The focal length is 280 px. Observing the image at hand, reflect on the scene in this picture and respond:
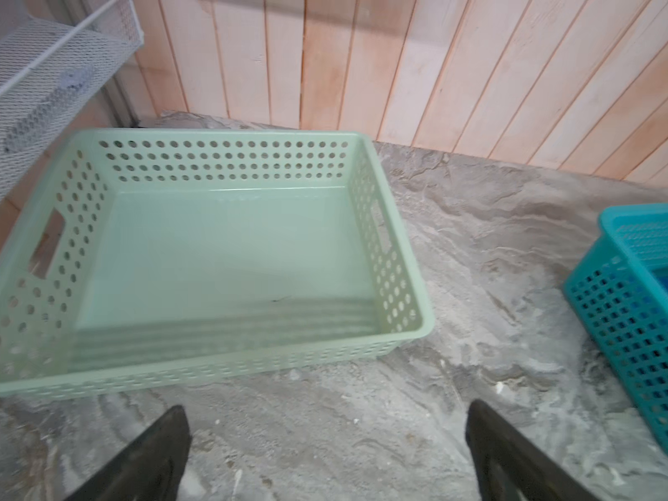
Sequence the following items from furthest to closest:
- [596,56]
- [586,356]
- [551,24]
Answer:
[596,56] → [551,24] → [586,356]

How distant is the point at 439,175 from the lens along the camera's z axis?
0.473m

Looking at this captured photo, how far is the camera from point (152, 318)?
28.0 centimetres

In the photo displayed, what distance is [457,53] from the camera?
0.409m

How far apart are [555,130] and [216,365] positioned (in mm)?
605

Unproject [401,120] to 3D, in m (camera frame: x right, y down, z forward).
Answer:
(0.112, -0.203, 0.480)

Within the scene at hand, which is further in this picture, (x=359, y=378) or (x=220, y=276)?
(x=220, y=276)

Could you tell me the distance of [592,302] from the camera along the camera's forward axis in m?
0.339

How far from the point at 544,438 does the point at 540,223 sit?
29.3 cm

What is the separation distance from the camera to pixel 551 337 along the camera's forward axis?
1.116 ft

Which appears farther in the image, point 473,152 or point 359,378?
point 473,152

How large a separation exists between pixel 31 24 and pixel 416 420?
550mm

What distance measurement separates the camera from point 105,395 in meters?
0.239

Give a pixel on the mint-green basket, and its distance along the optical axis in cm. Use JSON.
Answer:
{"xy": [228, 160], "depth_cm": 35.3}

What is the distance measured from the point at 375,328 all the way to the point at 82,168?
35.9 centimetres

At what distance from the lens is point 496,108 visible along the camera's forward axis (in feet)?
1.523

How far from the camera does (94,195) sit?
1.033ft

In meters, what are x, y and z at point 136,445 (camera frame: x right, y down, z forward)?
(-0.053, 0.049, 0.072)
